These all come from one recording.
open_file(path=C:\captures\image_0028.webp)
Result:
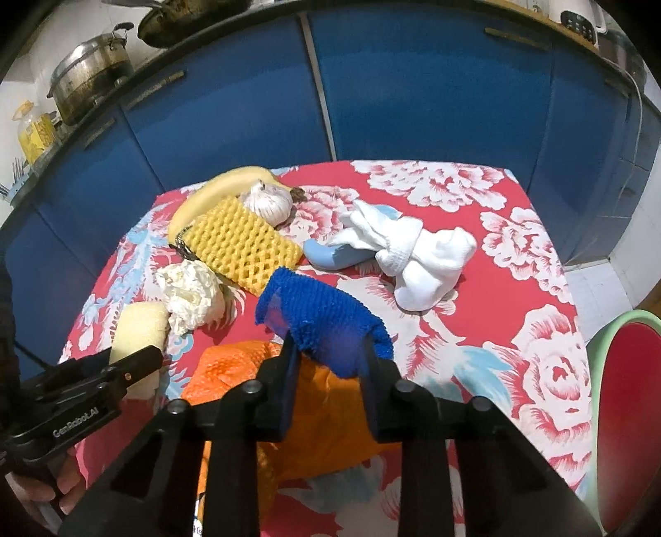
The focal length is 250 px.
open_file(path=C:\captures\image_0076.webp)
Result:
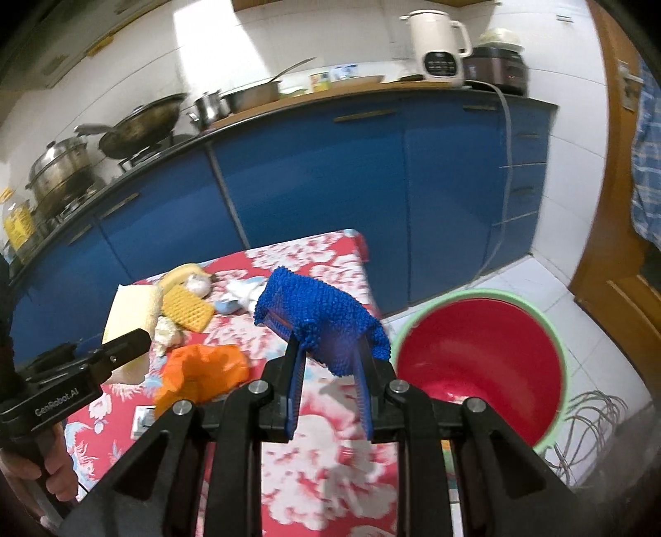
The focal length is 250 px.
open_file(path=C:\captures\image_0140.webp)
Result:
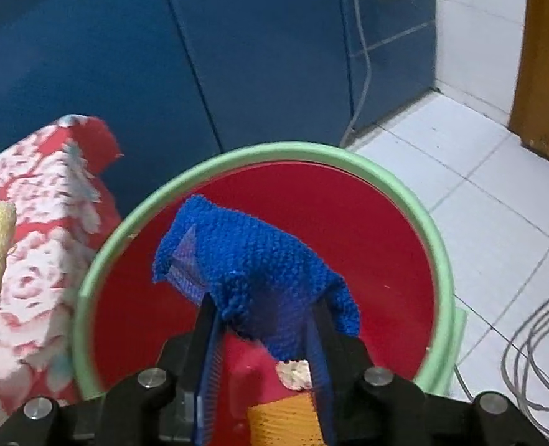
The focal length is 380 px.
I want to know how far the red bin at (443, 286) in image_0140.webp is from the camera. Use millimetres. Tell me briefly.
Depth: 203 mm.
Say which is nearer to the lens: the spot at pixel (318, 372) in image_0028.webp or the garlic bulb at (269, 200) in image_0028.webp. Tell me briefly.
The spot at pixel (318, 372) in image_0028.webp, I think.
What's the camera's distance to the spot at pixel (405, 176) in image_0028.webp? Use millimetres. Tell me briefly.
The depth is 258 mm.
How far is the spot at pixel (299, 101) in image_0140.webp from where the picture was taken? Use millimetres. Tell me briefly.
Approximately 860 mm.
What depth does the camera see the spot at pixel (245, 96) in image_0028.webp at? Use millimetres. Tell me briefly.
It's roughly 332 mm from the lens.
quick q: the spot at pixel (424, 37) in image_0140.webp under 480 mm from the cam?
No
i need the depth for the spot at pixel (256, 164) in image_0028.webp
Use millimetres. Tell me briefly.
It's about 439 mm away.
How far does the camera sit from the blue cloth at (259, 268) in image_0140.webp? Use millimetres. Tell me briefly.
Roughly 107 mm.
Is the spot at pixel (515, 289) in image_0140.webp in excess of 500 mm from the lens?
Yes
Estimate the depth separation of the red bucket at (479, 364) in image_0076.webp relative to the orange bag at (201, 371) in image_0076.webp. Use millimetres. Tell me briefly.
About 121 mm.
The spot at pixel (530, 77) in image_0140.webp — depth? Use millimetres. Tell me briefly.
786 mm.
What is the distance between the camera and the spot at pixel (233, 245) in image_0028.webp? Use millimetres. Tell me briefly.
Close to 185 mm.
